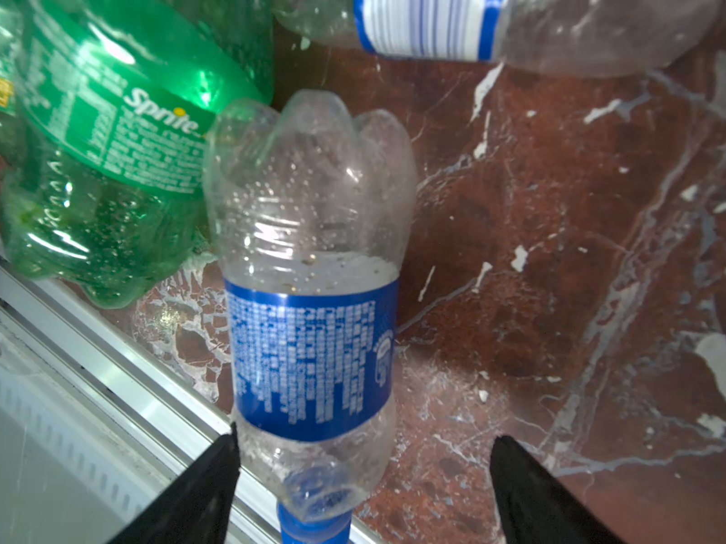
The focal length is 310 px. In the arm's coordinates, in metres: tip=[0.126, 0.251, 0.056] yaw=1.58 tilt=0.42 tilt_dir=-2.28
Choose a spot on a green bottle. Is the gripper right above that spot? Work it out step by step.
Green bottle: pixel (132, 70)
Spot straight below the gripper: (358, 449)
Offset right in the picture ≈ -0.051 m
Offset up in the picture ≈ 0.098 m
Picture right, in the arm's axes = (cos(yaw), sin(yaw)) = (cos(1.58), sin(1.58)) = (-0.009, 1.000)
Picture up, in the arm's axes = (-sin(yaw), cos(yaw)) = (-1.000, -0.009)
Move = offset right · picture right + offset up · picture up = -0.051 · (-0.009, 1.000) + 0.098 · (-1.000, -0.009) = (-0.098, -0.052) m
Goal = tip + move = (0.126, 0.251) + (-0.098, -0.052) = (0.028, 0.199) m
Length of the move = √((-0.098)² + (-0.052)²) = 0.111 m
Lined up (within 0.02 m)? 0.111 ≥ 0.02, so no
